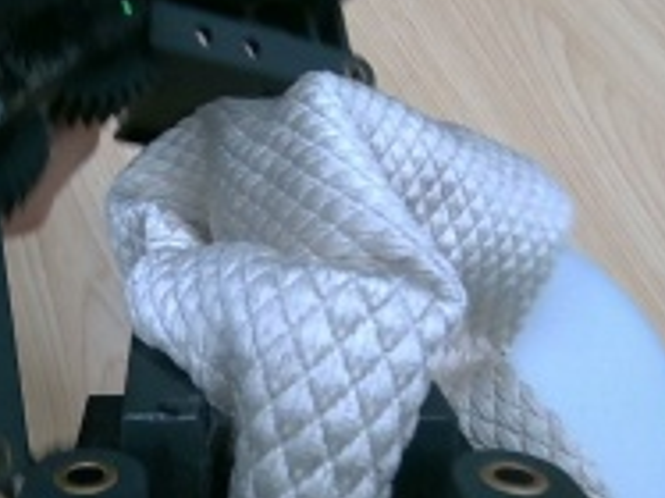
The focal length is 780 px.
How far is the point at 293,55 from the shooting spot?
0.156m

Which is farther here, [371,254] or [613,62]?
[613,62]

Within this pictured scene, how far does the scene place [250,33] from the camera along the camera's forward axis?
15.1cm

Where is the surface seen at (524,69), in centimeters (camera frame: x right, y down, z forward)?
(7.9, -7.5, 35.3)

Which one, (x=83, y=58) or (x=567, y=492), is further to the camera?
(x=83, y=58)

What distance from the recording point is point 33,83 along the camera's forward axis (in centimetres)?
12.2

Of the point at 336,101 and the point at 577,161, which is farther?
the point at 577,161

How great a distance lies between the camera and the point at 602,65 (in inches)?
14.20

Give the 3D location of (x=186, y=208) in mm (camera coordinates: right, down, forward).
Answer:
(-20, -6, 105)

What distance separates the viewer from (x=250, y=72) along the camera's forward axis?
0.488 ft

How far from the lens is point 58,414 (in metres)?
0.232

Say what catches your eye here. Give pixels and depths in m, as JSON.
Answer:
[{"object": "cloth", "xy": [328, 289], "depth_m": 0.078}]

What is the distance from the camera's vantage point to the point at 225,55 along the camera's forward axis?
0.145m

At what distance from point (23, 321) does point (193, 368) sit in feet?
0.618

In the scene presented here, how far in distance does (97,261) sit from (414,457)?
20.8 centimetres

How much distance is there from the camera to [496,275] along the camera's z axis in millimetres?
110

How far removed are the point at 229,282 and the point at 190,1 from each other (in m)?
0.090
